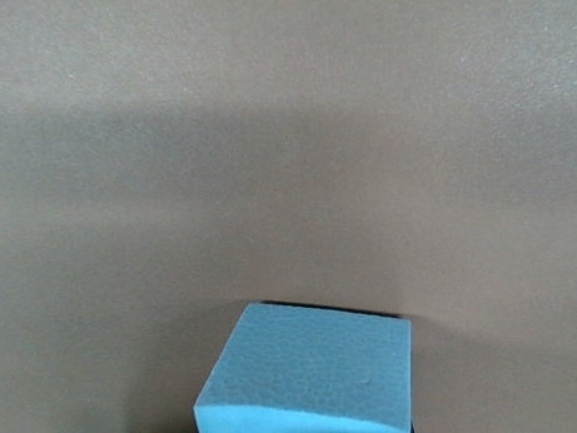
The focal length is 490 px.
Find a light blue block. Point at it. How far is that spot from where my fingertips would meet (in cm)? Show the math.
Where the fingertips would meet: at (310, 431), depth ≈ 16.4 cm
Light blue block: at (304, 403), depth ≈ 12.3 cm
Forward = object depth - fingertip depth = 12.3 - 16.4 = -4.1 cm
Right of the fingertips ≈ 0.1 cm
Down from the fingertips ≈ -2.2 cm
Distance = sqrt(forward^2 + right^2 + down^2) = sqrt((-4.1)^2 + 0.1^2 + (-2.2)^2) = 4.7 cm
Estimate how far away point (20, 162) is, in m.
0.175
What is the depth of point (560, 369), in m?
0.180
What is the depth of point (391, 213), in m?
0.168
